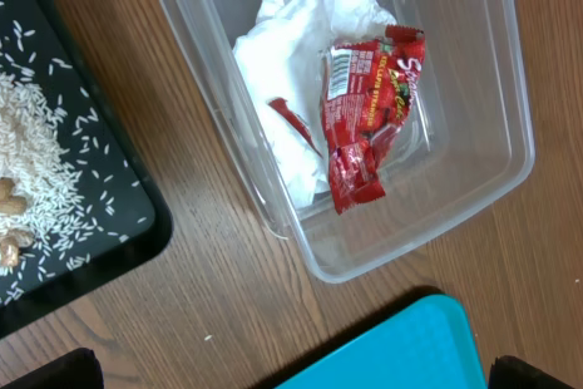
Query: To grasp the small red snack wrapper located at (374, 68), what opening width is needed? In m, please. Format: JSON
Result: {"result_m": 0.060}
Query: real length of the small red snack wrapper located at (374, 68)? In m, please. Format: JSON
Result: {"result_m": 0.112}
